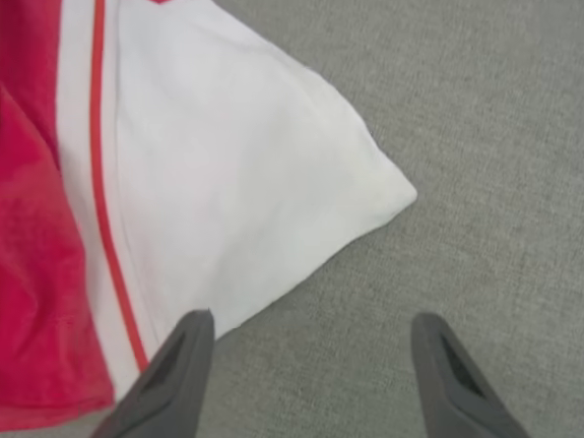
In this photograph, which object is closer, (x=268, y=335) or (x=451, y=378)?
(x=451, y=378)

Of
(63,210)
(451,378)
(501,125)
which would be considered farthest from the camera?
(501,125)

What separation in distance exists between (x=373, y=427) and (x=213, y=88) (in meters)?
0.137

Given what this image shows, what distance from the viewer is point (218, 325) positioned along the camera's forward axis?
7.00 inches

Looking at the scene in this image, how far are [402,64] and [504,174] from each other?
0.069m

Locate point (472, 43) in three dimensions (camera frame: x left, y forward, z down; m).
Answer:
(-0.088, 0.246, -0.085)

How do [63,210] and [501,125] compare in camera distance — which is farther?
[501,125]

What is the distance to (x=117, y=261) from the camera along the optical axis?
0.554ft

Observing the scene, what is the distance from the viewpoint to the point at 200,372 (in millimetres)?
94

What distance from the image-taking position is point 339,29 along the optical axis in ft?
0.792

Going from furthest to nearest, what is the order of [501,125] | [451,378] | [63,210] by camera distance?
[501,125]
[63,210]
[451,378]

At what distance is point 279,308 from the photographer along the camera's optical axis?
19.2 centimetres

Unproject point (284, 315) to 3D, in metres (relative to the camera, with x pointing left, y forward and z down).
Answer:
(0.003, 0.191, 0.037)

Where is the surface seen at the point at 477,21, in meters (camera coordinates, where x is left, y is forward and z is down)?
(-0.092, 0.252, -0.098)

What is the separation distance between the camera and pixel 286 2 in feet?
0.806

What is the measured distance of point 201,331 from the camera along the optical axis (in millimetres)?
100

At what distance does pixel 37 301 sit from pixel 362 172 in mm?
120

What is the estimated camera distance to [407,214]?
0.683 ft

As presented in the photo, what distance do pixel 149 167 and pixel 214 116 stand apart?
3.0 cm

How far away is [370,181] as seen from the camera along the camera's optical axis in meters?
0.197

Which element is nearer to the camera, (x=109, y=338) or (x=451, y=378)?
(x=451, y=378)

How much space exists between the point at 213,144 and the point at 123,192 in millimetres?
36

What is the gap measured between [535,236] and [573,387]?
0.202 feet
